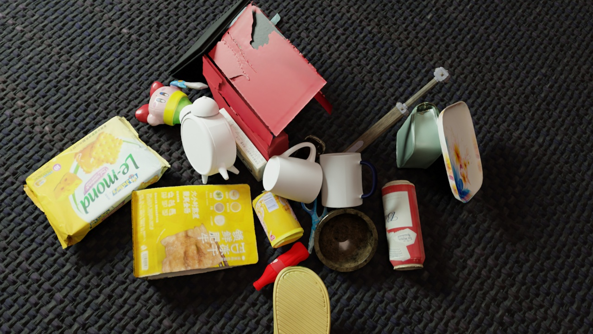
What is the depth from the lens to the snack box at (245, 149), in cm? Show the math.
Opposite edges: (219, 109), (264, 167)
Physical size parallel to the image plane ≈ 15.0 cm
Apparent size = √((264 − 219)² + (167 − 109)²) = 73 px
Focal length ≈ 430 px
Depth = focal length × physical size / apparent size = 430 × 15.0 / 73 = 88.4 cm
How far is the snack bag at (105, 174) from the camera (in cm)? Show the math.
Opposite edges: (51, 226), (151, 148)
Physical size parallel to the image plane ≈ 25.1 cm
Apparent size = √((151 − 51)² + (226 − 148)²) = 127 px
Depth = focal length × physical size / apparent size = 430 × 25.1 / 127 = 85.0 cm
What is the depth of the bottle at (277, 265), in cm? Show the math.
Opposite edges: (255, 288), (305, 247)
Physical size parallel to the image plane ≈ 12.3 cm
Apparent size = √((305 − 255)² + (288 − 247)²) = 65 px
Depth = focal length × physical size / apparent size = 430 × 12.3 / 65 = 81.4 cm
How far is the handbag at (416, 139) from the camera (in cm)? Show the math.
Opposite edges: (422, 102), (422, 168)
Physical size parallel to the image plane ≈ 13.5 cm
Apparent size = 168 − 102 = 66 px
Depth = focal length × physical size / apparent size = 430 × 13.5 / 66 = 88.0 cm
